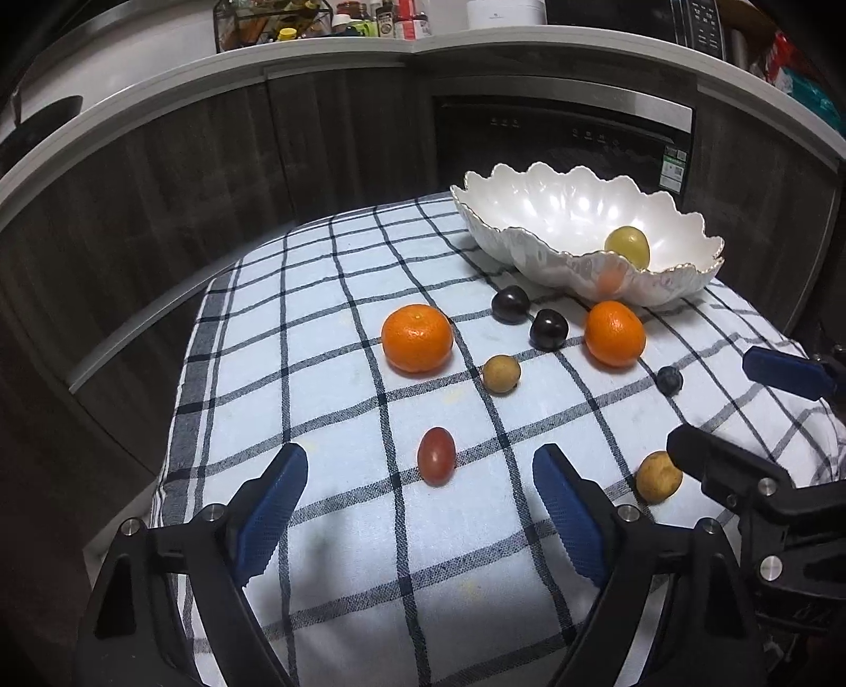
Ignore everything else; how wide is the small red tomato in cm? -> 1.8
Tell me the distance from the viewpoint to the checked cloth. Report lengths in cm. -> 11.7
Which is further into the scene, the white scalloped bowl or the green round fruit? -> white scalloped bowl
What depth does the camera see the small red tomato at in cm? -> 15.0
